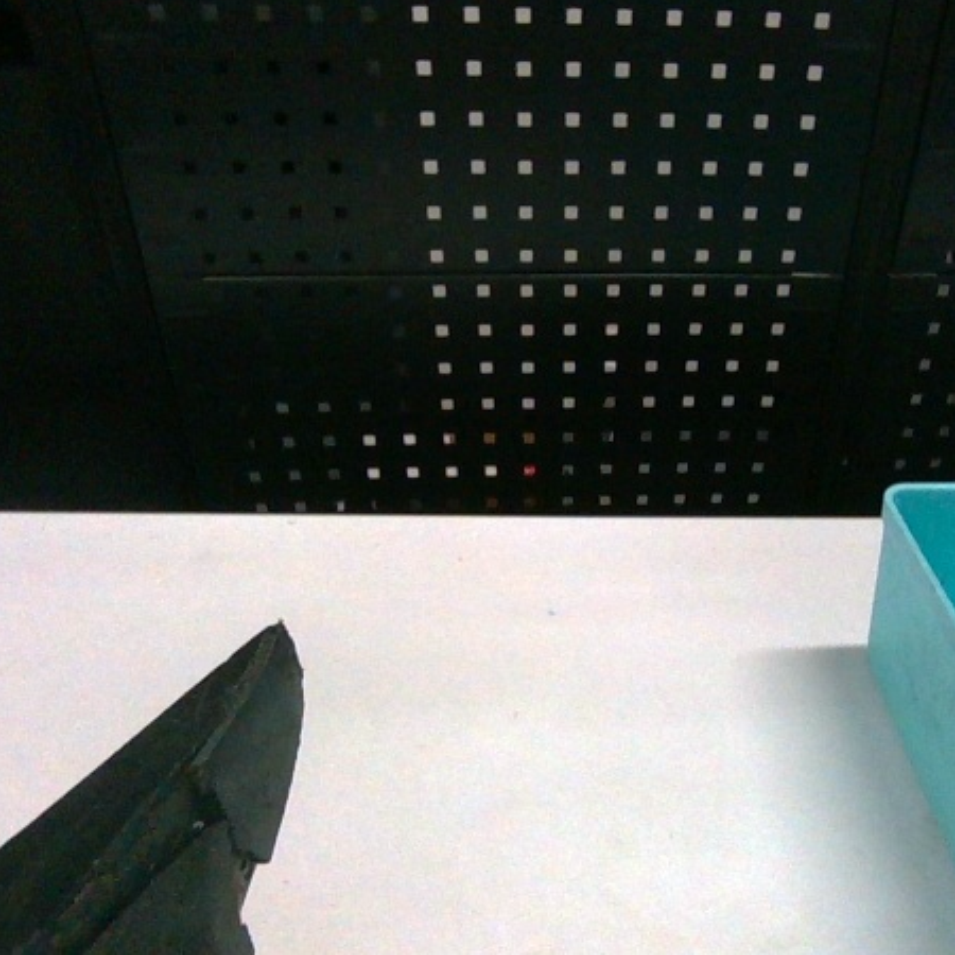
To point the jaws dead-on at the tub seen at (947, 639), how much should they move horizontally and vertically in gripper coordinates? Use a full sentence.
In the end effector's frame, pointing the fingers straight at the tub seen at (947, 639) calls for a shift of 13.8 cm to the right and 16.4 cm down.
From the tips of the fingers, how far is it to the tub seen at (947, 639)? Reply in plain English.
Straight-line range from the fingertips to the tub seen at (947, 639): 28.2 cm.
